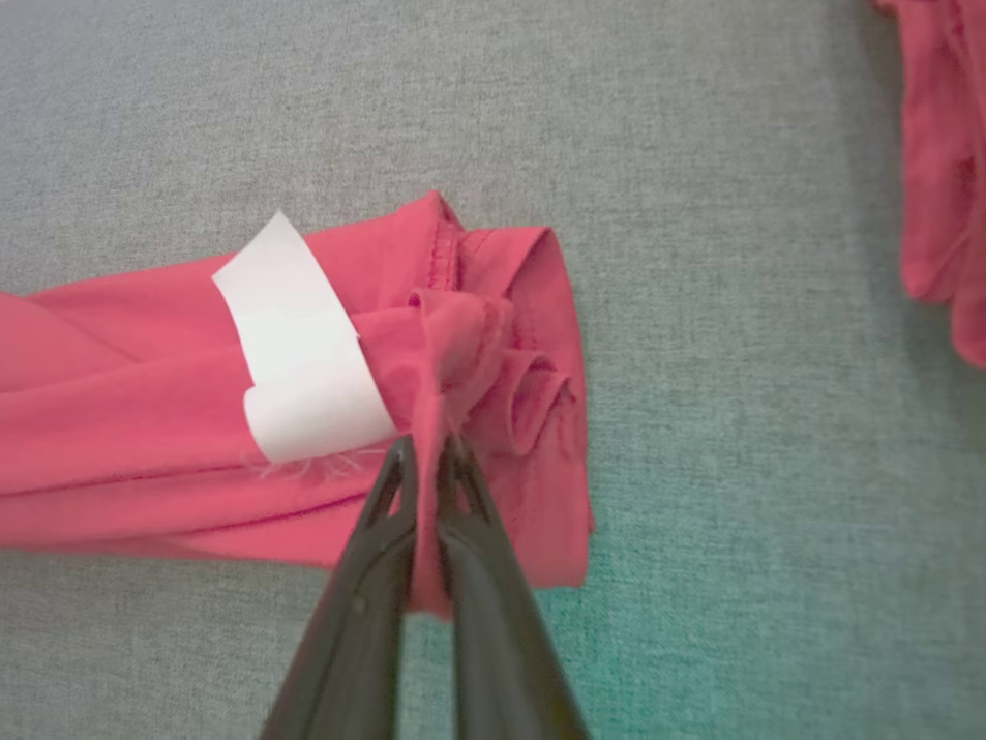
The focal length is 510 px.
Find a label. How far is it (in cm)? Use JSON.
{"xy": [297, 348], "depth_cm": 11.6}
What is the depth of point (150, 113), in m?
0.197
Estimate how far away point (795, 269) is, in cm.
12.5
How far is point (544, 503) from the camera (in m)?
0.117
